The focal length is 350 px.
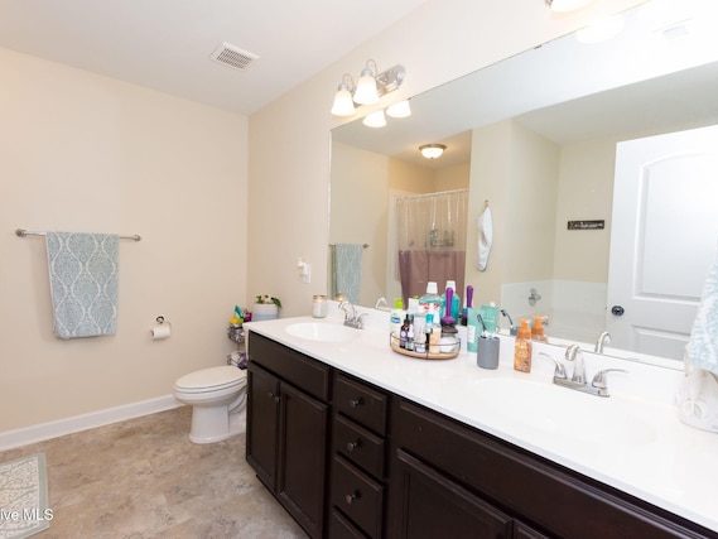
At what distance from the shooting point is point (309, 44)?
198 centimetres

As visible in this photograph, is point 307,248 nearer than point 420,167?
No

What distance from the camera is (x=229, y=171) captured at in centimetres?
297

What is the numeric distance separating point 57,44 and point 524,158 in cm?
263

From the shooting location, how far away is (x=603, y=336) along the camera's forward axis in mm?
1200

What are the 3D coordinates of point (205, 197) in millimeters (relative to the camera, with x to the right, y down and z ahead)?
(-1277, -594, 2849)

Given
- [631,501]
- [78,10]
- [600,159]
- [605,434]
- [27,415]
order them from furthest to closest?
[27,415]
[78,10]
[600,159]
[605,434]
[631,501]

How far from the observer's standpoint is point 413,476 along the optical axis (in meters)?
1.05

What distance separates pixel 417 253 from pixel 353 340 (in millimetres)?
546

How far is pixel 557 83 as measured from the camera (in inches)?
51.9

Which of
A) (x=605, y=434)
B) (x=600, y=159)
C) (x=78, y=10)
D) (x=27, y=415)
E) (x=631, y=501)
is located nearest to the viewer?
(x=631, y=501)

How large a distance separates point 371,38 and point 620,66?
3.99ft

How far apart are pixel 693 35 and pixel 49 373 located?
3.52m

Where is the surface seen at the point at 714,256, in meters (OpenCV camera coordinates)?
(0.91, -0.03, 0.95)

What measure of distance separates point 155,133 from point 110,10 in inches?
38.5

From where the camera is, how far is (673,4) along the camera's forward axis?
1.08m

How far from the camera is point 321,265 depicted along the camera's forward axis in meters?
2.30

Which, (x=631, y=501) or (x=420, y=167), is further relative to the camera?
(x=420, y=167)

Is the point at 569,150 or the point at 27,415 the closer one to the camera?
the point at 569,150

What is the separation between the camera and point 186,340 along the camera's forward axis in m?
2.83

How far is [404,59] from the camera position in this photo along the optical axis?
1.76m

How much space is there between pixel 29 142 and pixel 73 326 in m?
1.20

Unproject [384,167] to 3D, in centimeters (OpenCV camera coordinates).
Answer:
(14, -57, 198)
